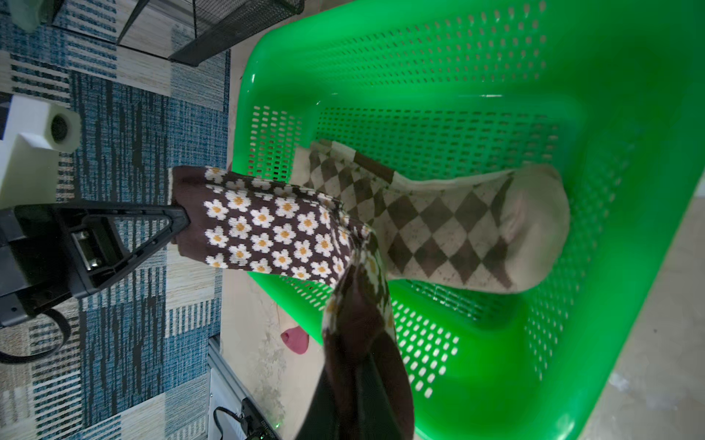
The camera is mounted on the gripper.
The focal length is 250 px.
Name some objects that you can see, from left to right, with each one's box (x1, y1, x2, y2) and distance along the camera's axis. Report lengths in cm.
blue patchwork rug: [0, 0, 230, 440], 57.8 cm
green plastic basket: [234, 0, 705, 440], 14.4 cm

